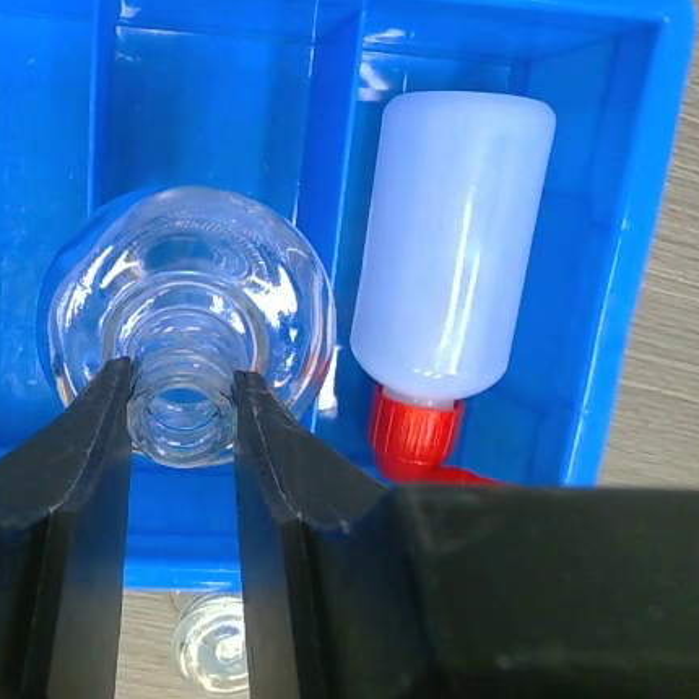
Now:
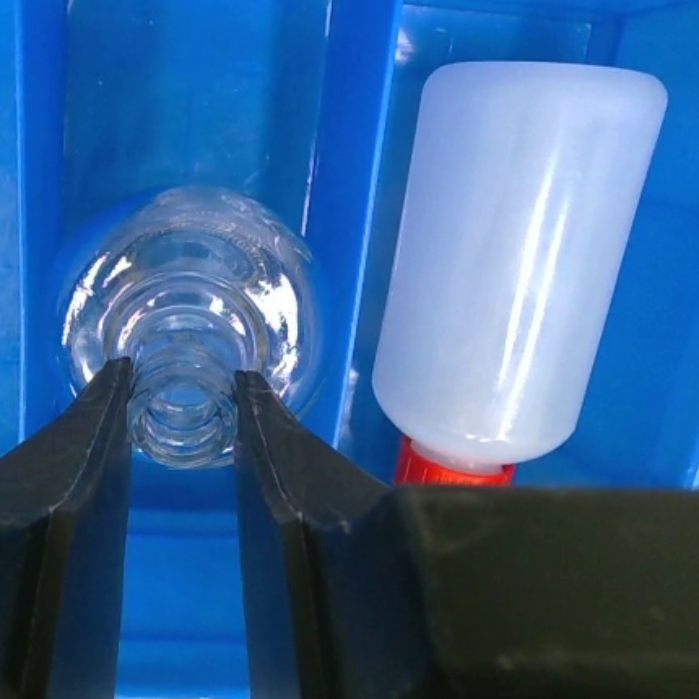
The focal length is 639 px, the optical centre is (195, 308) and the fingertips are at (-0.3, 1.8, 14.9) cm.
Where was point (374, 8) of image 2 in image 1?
[343, 54]
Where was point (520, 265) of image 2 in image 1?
[459, 243]
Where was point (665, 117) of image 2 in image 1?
[556, 132]
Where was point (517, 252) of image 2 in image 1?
[456, 233]
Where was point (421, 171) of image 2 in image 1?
[384, 175]
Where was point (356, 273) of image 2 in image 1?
[333, 252]
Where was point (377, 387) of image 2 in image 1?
[355, 347]
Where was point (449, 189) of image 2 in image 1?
[404, 186]
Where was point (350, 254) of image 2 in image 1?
[327, 240]
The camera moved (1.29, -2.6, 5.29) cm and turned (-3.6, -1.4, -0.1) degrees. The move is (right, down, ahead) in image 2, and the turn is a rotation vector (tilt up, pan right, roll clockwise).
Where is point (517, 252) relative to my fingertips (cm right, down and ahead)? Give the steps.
In image 1: (456, 233)
Lens distortion: small
Without the rotation = (456, 233) rotated by (3.6, 1.4, 0.1) degrees = (477, 191)
Disparity in y = 191 − 252 = -61 px
Pixels from centre = 191 − 308 = -117 px
Depth = (focal length × move down − pixels from centre × move ahead) / disparity = (639 × (-2.6) − (-117) × 5.29) / (-61) = (-1661.4 − (-618.93)) / (-61) = -1042.47 / (-61) = 17.1 cm
Right of the camera = (x − centre x) × depth / focal length = (517 − 195) × 17.1 / 639 = 8.6 cm
Down from the camera = (y − centre y) × depth / focal length = (252 − 308) × 17.1 / 639 = -1.5 cm
Offset = (right, down, depth) − fingertips = (8.6, -1.5, 17.1) − (-0.3, 1.8, 14.9) = (8.9, -3.3, 2.2) cm
Between the fingers? no
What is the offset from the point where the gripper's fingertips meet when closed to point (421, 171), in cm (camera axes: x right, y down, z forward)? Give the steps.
In image 1: (384, 175)
Lens distortion: small
Without the rotation = (384, 175) rotated by (3.6, 1.4, 0.1) degrees = (404, 132)
Disparity in y = 132 − 171 = -39 px
Pixels from centre = 132 − 308 = -176 px
Depth = (focal length × move down − pixels from centre × move ahead) / disparity = (639 × (-2.6) − (-176) × 5.29) / (-39) = (-1661.4 − (-931.04)) / (-39) = -730.36 / (-39) = 18.7 cm
Right of the camera = (x − centre x) × depth / focal length = (421 − 195) × 18.7 / 639 = 6.6 cm
Down from the camera = (y − centre y) × depth / focal length = (171 − 308) × 18.7 / 639 = -4.0 cm
Offset = (right, down, depth) − fingertips = (6.6, -4.0, 18.7) − (-0.3, 1.8, 14.9) = (6.9, -5.8, 3.8) cm
Between the fingers? no
